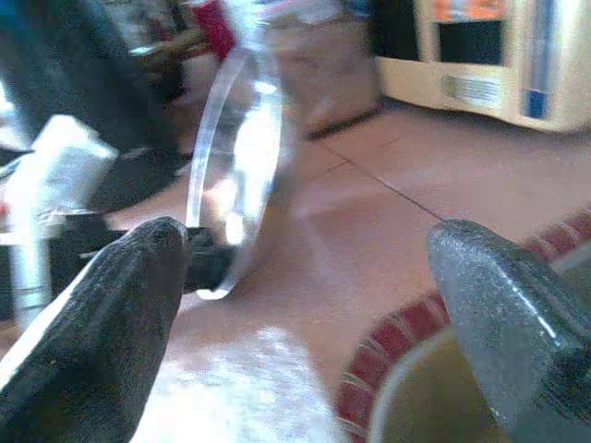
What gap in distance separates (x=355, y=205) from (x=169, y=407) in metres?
0.20

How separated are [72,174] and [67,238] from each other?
0.111 feet

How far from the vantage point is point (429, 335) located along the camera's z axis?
0.19 meters

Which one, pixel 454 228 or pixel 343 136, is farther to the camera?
pixel 343 136

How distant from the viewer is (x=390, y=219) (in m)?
0.27

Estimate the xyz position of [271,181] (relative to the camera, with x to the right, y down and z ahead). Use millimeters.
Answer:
(-10, -16, 176)

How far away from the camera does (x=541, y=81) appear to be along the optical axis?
24.8cm

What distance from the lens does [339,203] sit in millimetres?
306

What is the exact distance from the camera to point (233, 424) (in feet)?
0.46

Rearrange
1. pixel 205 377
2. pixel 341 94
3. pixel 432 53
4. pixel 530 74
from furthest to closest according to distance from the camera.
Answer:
pixel 341 94 > pixel 432 53 > pixel 530 74 > pixel 205 377

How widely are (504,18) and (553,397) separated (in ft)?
0.90

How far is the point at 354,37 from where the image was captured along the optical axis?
0.39 m

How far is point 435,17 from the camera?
0.30 m

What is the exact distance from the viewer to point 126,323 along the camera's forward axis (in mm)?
63

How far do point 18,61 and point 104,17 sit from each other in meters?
0.09

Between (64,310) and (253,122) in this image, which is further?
(253,122)

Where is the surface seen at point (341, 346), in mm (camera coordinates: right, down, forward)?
(26, 69, 191)

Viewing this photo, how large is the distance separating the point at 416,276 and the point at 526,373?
0.16 m

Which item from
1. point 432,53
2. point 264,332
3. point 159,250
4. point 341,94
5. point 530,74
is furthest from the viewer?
point 341,94

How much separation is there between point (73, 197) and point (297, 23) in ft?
0.92

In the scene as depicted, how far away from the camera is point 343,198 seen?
1.017 feet

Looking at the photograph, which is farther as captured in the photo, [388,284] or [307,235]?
[307,235]

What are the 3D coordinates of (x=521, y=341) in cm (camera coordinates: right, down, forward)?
(4.0, 2.2, 6.3)
